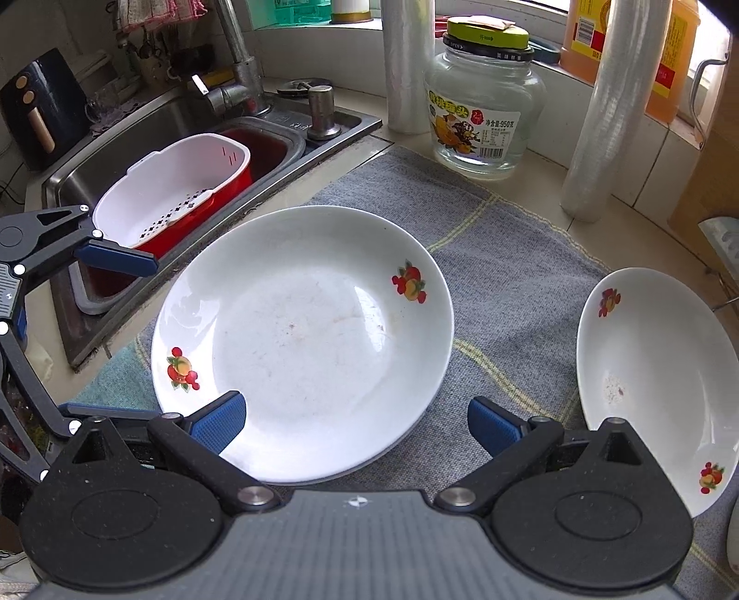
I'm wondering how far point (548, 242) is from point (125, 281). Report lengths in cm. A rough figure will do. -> 40 cm
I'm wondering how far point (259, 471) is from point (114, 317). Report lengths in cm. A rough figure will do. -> 20 cm
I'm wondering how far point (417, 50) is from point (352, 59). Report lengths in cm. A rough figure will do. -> 18 cm
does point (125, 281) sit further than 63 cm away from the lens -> no
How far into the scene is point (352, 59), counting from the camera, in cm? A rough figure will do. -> 39 cm
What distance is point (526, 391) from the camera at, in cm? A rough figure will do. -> 19 cm
